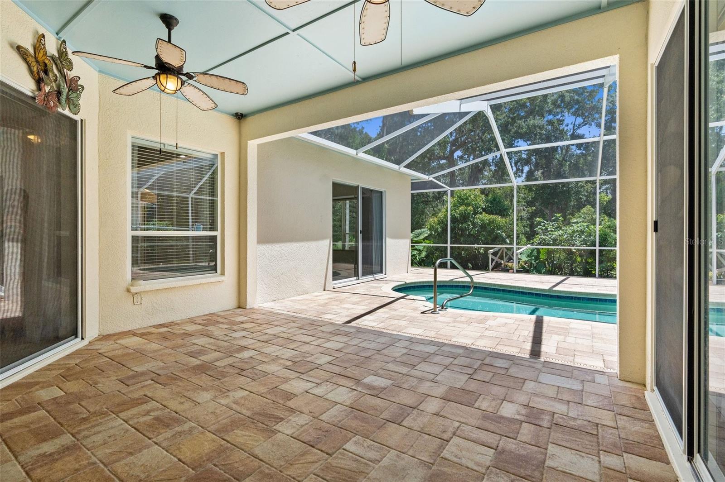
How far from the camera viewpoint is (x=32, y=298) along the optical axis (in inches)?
110

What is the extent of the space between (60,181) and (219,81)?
176 cm

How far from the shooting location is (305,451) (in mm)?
1768

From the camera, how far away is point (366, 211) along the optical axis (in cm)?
773

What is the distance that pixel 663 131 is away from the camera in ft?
6.95

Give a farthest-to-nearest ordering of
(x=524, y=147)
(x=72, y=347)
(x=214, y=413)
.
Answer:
(x=524, y=147) > (x=72, y=347) > (x=214, y=413)

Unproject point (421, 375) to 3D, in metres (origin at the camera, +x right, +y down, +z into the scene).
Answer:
(0.46, 1.06, 2.73)

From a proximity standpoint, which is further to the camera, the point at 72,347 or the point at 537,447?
the point at 72,347

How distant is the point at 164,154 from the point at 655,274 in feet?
16.3

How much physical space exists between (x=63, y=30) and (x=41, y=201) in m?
1.43

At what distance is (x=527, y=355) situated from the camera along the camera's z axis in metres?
3.18

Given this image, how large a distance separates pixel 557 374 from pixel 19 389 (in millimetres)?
3966

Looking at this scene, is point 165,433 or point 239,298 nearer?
point 165,433

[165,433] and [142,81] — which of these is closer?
[165,433]

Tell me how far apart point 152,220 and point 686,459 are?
493cm

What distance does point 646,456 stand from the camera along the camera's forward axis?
5.66 feet

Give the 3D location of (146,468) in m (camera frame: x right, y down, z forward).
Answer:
(-1.01, 1.07, 1.63)

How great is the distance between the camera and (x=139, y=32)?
2.94 m

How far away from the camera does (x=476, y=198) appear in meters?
11.9

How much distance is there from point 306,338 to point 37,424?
2130 millimetres

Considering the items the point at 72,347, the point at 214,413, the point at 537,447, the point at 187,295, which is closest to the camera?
the point at 537,447

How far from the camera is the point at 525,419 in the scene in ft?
6.84

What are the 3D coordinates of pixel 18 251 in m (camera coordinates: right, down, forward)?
(-2.62, 0.08, 2.65)
